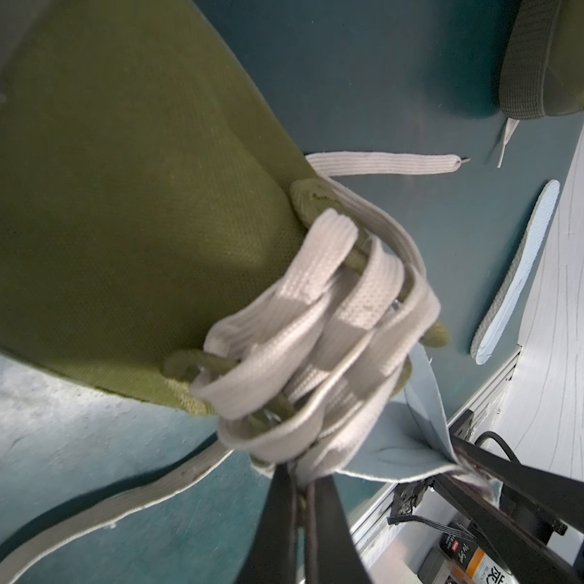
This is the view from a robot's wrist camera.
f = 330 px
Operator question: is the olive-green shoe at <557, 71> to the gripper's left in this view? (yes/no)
no

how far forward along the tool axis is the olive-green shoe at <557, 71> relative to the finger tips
188 millimeters

